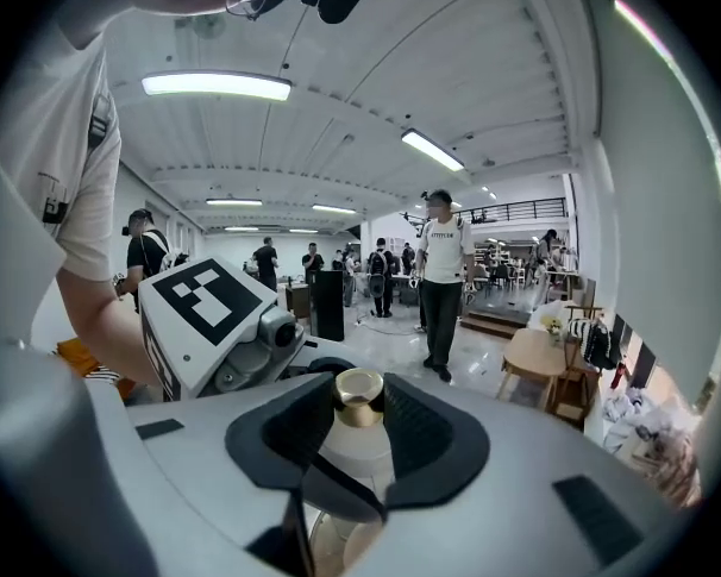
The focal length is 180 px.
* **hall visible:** yes
